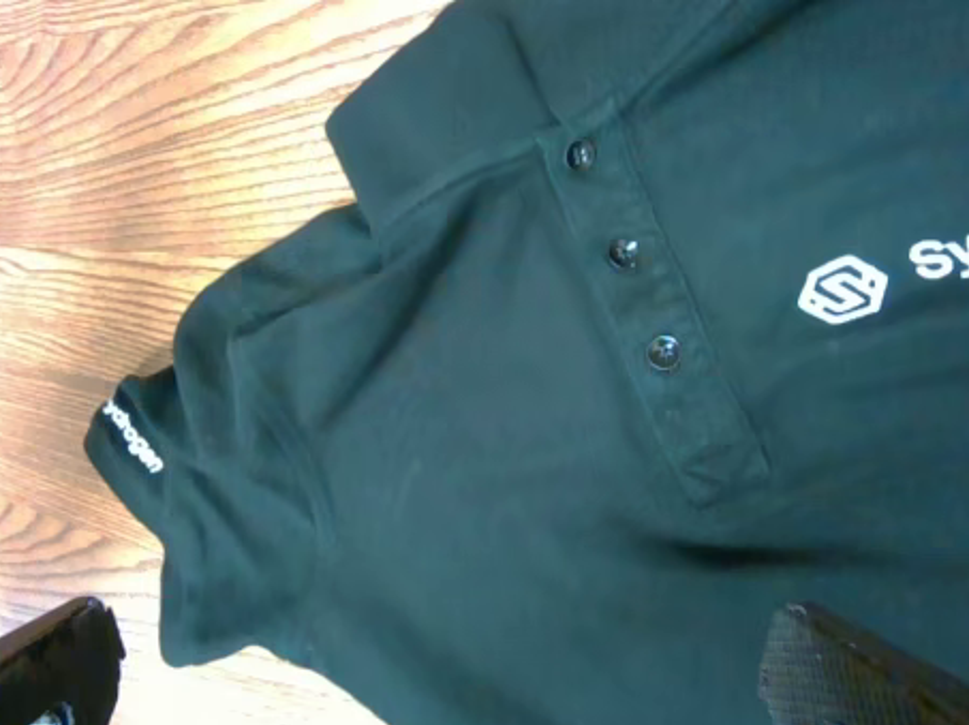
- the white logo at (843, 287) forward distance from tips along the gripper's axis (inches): 5.0
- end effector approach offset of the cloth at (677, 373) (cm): 13.5
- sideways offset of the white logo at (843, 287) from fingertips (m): 0.119 to the right
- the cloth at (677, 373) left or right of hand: right
